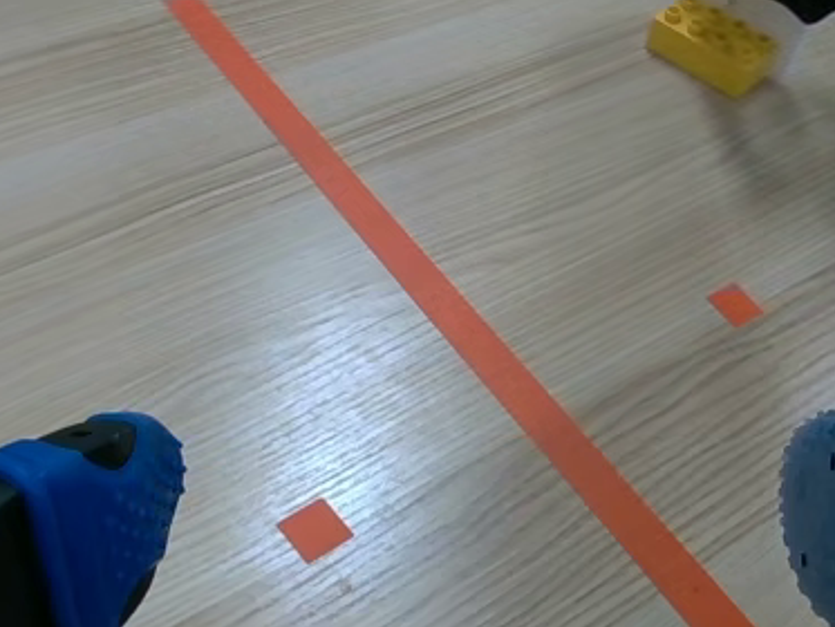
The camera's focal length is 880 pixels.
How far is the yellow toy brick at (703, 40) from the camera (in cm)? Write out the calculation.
Physical size ~ 6.8 cm
Edges: (659, 15), (766, 75)
Size in the image = sqrt((766 - 659)**2 + (75 - 15)**2) = 123 px
Distance = focal length * physical size / size in the image = 880 * 6.8 / 123 = 48.7 cm
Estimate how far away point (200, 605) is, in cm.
29.9
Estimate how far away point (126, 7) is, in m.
0.485
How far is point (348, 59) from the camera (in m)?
0.474
